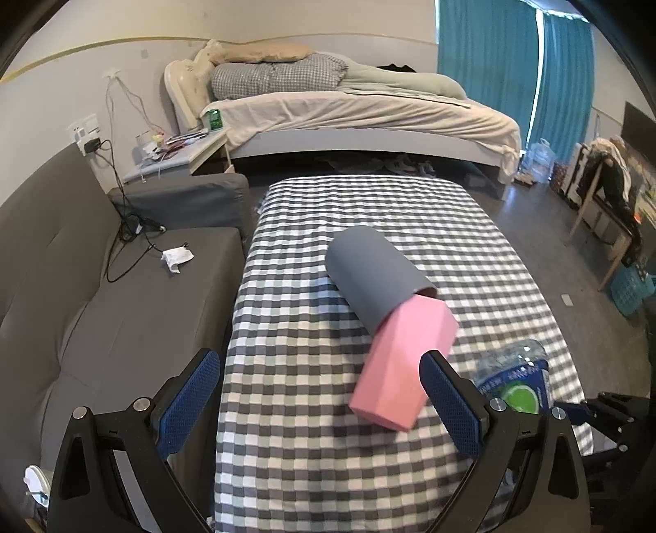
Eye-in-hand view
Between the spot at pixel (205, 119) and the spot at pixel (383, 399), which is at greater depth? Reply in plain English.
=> Farther: the spot at pixel (205, 119)
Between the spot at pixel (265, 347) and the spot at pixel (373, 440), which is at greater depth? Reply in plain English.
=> Farther: the spot at pixel (265, 347)
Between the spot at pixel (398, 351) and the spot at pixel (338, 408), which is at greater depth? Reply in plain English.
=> Farther: the spot at pixel (338, 408)
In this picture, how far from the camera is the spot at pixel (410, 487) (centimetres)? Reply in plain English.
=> Roughly 13.7 cm.
